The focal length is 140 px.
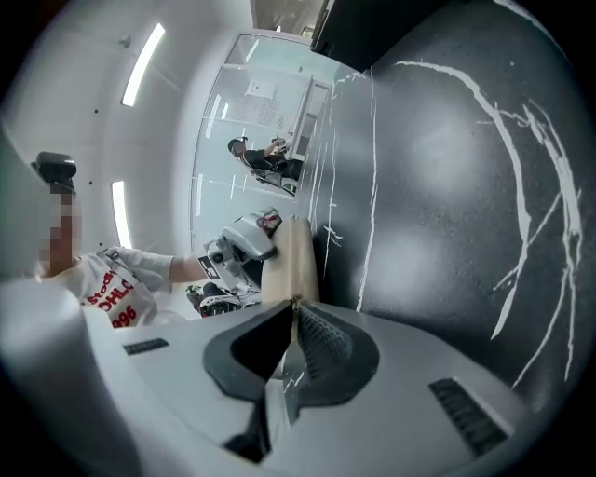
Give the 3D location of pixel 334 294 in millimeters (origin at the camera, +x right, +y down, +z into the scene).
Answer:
(36, 60, 128)

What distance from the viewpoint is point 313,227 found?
0.775 ft

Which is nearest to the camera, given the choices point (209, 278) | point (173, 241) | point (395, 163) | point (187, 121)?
point (395, 163)

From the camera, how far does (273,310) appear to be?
0.093 meters

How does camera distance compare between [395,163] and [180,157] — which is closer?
[395,163]

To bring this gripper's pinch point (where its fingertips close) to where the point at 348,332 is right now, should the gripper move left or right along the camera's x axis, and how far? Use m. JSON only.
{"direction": "right", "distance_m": 0.031}

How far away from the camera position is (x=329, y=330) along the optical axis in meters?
0.065

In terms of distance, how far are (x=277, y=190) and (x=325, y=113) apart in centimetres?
227.8

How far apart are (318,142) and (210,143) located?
8.838ft

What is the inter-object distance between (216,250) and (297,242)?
13.7 centimetres

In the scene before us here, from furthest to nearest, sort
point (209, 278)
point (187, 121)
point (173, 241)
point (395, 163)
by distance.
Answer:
point (173, 241), point (187, 121), point (209, 278), point (395, 163)

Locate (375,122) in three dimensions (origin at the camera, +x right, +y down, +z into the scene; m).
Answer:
(0.075, -0.106, 0.103)

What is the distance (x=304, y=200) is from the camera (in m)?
0.342

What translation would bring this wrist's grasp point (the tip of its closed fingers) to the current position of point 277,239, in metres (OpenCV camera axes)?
(-0.017, -0.045, 0.060)

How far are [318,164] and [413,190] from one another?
0.244m

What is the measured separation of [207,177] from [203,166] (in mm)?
221

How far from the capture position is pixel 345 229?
13.4 centimetres

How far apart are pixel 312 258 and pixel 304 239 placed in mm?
26

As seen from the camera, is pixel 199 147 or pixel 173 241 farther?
pixel 173 241

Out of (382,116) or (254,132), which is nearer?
(382,116)

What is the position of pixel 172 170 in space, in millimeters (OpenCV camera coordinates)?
(-2447, -1224, 2085)

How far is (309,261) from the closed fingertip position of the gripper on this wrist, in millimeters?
48

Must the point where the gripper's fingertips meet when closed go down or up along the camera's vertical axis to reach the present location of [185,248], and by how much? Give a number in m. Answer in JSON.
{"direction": "down", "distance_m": 0.299}

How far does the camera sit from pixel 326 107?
0.299 metres

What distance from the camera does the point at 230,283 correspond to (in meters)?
0.236

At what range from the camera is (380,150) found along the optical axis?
96 mm

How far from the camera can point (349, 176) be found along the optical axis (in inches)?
5.63
